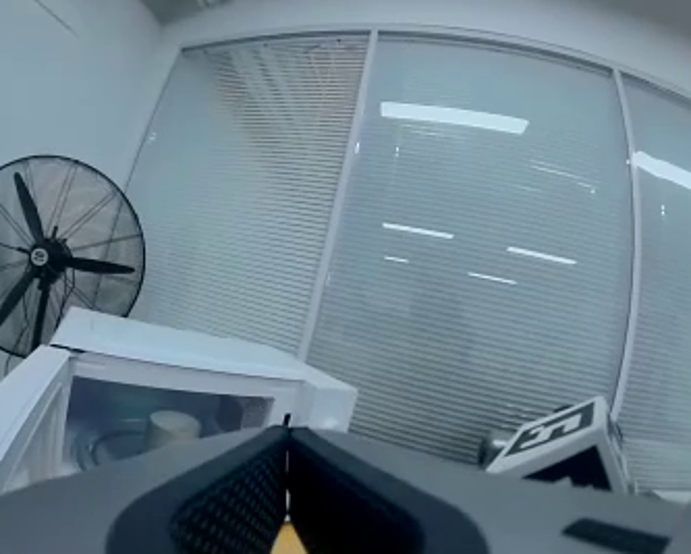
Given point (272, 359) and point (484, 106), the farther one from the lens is point (484, 106).
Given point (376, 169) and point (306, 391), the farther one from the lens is point (376, 169).
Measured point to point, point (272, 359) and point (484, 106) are 120.9 cm apart.
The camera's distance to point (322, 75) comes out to 124.4 cm.
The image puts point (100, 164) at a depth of 123.8 cm.
